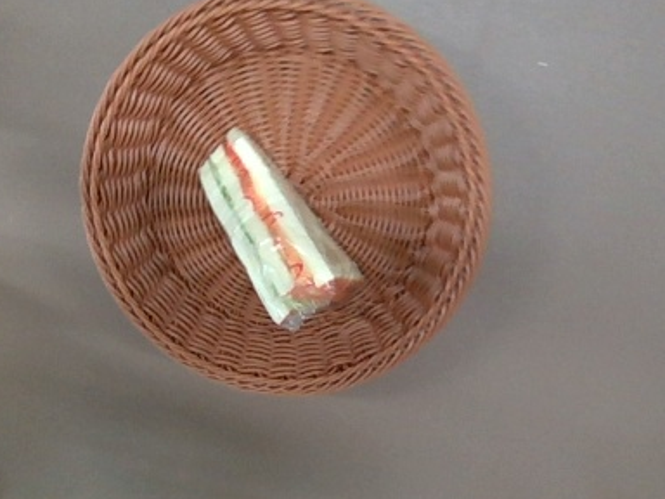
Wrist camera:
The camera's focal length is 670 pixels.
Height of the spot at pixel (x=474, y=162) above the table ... 2 inches
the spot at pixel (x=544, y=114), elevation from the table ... 0 inches
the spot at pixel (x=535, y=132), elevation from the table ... 0 inches
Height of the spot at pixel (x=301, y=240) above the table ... 4 inches
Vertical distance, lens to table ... 21 inches
